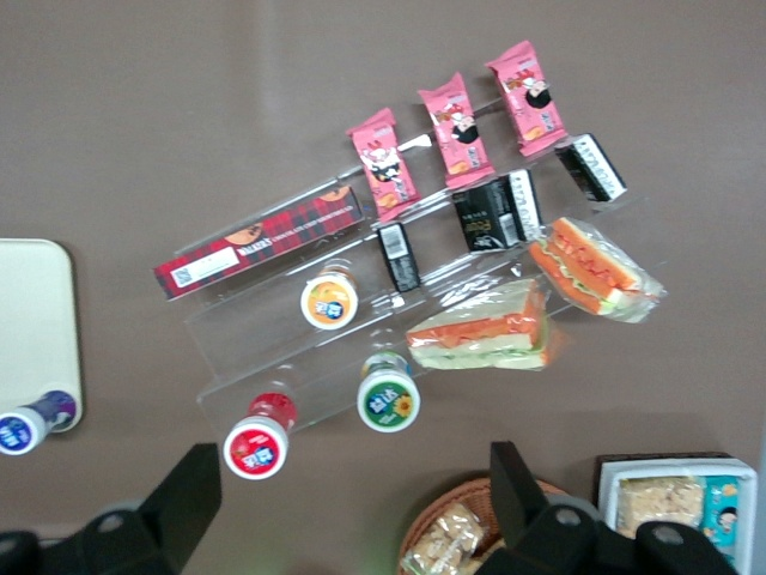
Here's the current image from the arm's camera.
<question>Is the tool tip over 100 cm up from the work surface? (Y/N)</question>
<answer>N</answer>
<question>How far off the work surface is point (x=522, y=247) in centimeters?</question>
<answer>13.9 cm</answer>
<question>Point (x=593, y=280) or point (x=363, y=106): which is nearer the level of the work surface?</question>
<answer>Point (x=363, y=106)</answer>
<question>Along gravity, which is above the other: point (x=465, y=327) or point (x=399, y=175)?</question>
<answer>Point (x=465, y=327)</answer>
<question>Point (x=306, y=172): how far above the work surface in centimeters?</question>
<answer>0.0 cm</answer>
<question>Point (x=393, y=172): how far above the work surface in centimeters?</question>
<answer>6.8 cm</answer>
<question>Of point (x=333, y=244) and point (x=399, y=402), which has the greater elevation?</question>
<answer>Point (x=399, y=402)</answer>
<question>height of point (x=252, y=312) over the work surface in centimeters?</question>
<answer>1.6 cm</answer>
